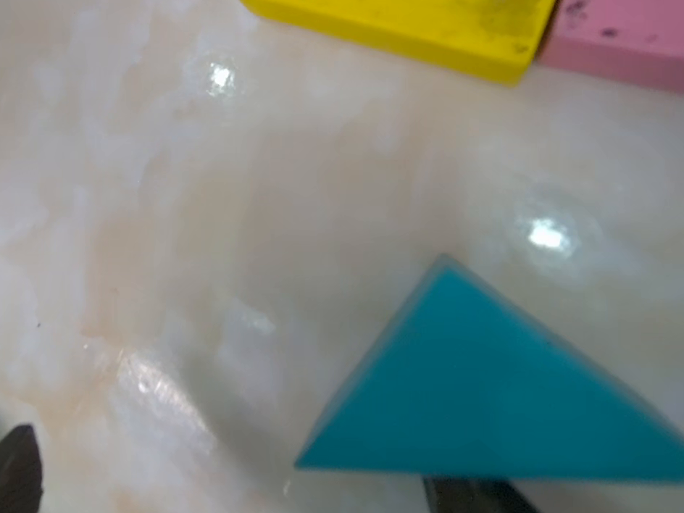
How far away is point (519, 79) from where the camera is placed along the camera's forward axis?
0.098 m

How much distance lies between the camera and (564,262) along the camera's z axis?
104 mm

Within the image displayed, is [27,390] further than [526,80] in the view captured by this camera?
Yes

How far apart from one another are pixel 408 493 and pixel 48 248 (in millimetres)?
106

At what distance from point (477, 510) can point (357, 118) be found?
7.0cm

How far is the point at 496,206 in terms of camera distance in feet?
0.345

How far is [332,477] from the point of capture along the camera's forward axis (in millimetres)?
114

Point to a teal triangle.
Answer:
(509, 390)

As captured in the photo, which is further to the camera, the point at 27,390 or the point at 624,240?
the point at 27,390

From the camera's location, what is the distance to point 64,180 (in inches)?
4.82

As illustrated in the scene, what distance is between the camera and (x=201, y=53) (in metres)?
0.114

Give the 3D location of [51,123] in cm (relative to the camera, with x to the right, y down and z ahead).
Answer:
(-8.3, -3.5, 12.2)

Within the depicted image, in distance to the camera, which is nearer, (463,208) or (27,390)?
(463,208)

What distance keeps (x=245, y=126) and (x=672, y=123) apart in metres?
0.082

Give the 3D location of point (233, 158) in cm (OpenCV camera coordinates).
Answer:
(-2.7, -2.2, 11.4)

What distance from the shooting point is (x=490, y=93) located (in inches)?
4.10

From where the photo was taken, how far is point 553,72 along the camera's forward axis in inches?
4.03
